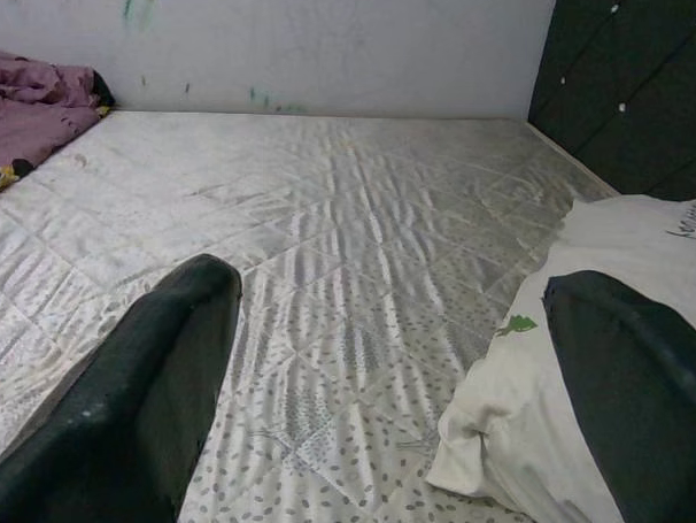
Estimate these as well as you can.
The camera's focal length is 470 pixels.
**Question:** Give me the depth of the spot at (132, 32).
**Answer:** 123.7 cm.

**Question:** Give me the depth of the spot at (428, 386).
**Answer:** 54.0 cm.

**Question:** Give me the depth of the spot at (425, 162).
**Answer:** 109.6 cm.

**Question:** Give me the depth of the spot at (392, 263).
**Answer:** 74.6 cm.

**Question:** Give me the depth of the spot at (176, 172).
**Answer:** 99.1 cm.

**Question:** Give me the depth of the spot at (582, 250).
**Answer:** 55.6 cm.

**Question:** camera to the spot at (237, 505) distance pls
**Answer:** 41.8 cm.

